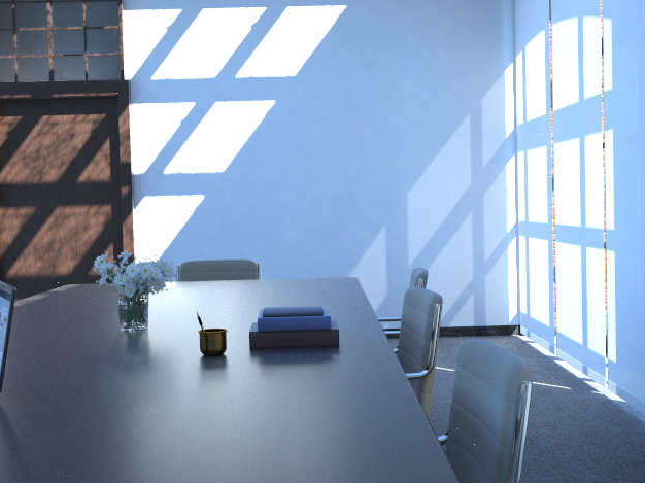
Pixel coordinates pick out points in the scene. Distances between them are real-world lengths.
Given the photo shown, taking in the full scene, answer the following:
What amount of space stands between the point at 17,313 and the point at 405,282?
4.79 meters

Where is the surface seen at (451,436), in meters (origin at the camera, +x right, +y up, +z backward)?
(0.34, -0.51, -2.38)

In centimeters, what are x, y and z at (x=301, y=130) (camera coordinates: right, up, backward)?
(-19, 102, -840)

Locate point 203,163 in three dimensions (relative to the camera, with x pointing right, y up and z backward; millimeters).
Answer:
(-1095, 721, -8406)

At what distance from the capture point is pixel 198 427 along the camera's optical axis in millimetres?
1958

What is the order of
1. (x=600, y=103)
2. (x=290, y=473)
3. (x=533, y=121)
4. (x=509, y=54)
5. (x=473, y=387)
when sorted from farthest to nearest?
(x=509, y=54)
(x=533, y=121)
(x=600, y=103)
(x=473, y=387)
(x=290, y=473)

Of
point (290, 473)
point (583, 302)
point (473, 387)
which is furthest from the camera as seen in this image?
point (583, 302)

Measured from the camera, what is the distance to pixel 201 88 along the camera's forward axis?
8.38 m

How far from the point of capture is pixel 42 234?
8.49 meters

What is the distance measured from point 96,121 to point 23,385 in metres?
6.28

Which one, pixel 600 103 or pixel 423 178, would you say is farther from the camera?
pixel 423 178

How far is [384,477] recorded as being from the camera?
1573mm

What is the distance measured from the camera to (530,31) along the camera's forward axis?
7.69m

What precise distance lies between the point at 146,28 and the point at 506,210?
371cm

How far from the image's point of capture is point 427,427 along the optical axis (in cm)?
190

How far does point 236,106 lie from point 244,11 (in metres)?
0.87

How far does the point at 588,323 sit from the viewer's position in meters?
6.23

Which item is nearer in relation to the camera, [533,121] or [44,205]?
[533,121]

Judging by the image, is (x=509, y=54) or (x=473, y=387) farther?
(x=509, y=54)

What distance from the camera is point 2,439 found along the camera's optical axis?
1.91 m

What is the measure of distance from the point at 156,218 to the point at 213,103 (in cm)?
119

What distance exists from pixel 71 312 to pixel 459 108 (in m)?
5.10

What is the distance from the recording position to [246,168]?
8.41 m
